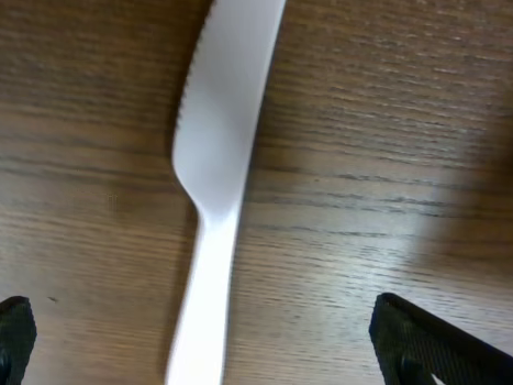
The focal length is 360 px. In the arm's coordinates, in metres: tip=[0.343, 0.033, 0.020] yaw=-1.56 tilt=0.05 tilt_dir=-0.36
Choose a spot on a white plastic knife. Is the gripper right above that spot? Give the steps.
White plastic knife: at (224, 86)
Where the gripper would land: (201, 247)
Offset right in the picture ~ 0.006 m
Offset up in the picture ~ 0.055 m
Picture right, in the arm's axes = (cos(yaw), sin(yaw)) = (cos(-1.56), sin(-1.56)) = (0.011, -1.000)
Picture up, in the arm's axes = (-sin(yaw), cos(yaw)) = (1.000, 0.011)
Move = offset right * picture right + offset up * picture up = 0.006 * (0.011, -1.000) + 0.055 * (1.000, 0.011) = (0.055, -0.005) m
Target = tip + move = (0.343, 0.033) + (0.055, -0.005) = (0.398, 0.028) m
Length of the move = sqrt(0.055**2 + (-0.005)**2) = 0.055 m
Lined up (within 0.02 m)? 0.055 >= 0.02, so no
